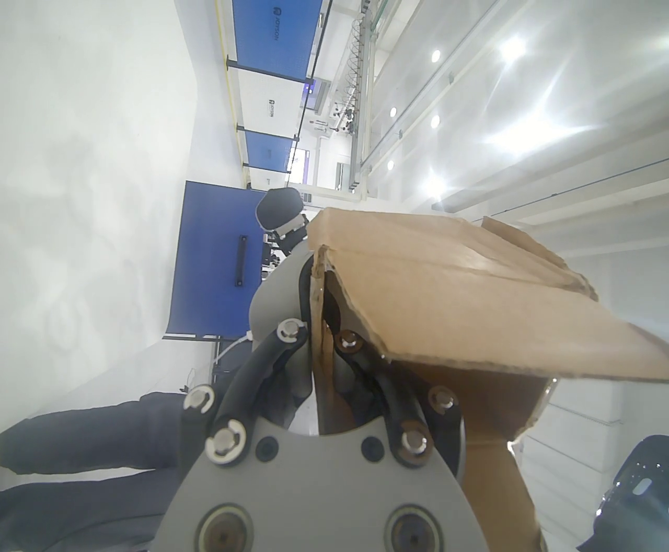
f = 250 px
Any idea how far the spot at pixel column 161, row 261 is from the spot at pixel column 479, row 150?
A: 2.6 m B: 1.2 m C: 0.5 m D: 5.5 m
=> D
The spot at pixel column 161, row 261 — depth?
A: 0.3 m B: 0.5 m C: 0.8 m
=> B
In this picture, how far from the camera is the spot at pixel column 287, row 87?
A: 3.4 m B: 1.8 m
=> A
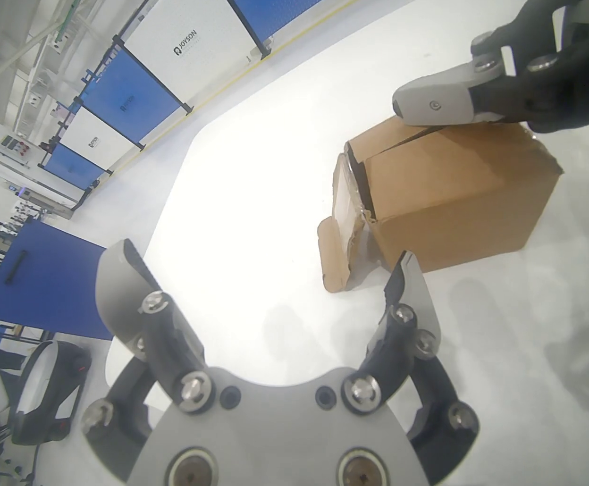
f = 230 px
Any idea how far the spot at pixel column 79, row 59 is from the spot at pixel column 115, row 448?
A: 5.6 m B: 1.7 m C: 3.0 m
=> A
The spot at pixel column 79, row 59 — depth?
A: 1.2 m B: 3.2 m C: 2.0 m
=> B
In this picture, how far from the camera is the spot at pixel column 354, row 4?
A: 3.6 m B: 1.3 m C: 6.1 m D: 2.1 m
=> D
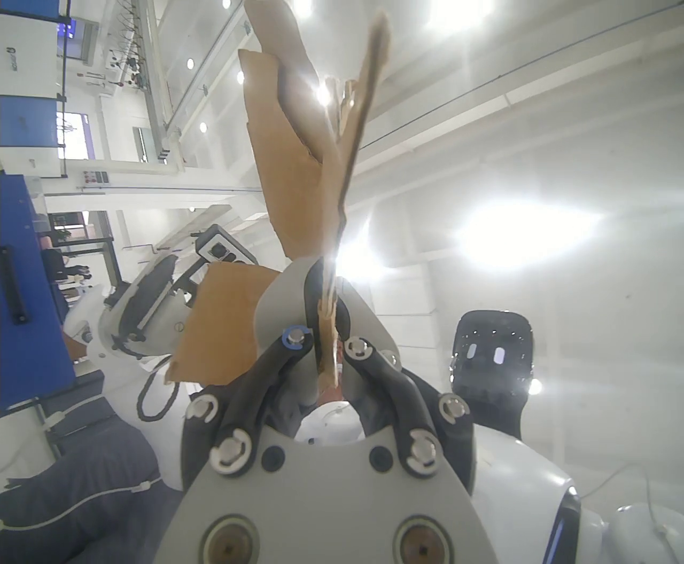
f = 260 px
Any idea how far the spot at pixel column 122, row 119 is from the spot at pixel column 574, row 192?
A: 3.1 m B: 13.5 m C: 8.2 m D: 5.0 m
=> C
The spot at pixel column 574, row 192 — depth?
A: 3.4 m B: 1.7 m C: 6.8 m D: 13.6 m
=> A
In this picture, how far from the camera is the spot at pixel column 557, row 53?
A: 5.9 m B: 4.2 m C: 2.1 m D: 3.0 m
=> D
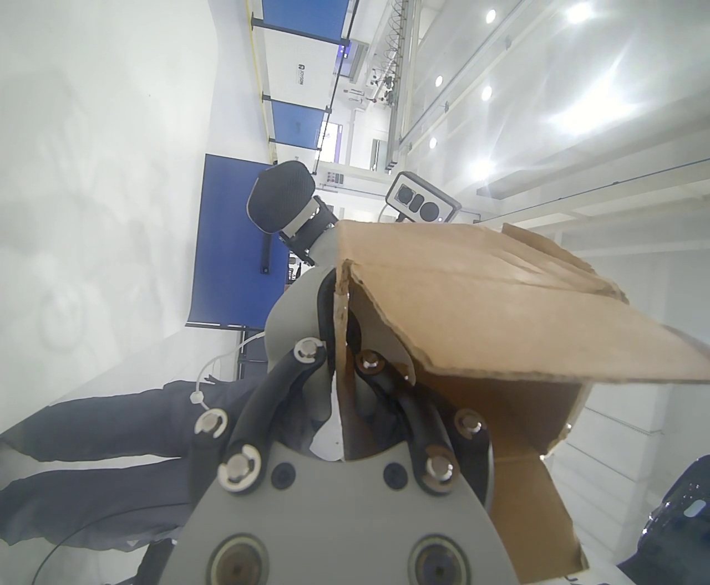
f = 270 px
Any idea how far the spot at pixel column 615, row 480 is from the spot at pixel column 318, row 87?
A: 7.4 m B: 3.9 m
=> A
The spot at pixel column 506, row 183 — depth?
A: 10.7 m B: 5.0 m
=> B
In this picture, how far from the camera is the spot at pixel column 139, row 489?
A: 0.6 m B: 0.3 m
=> A
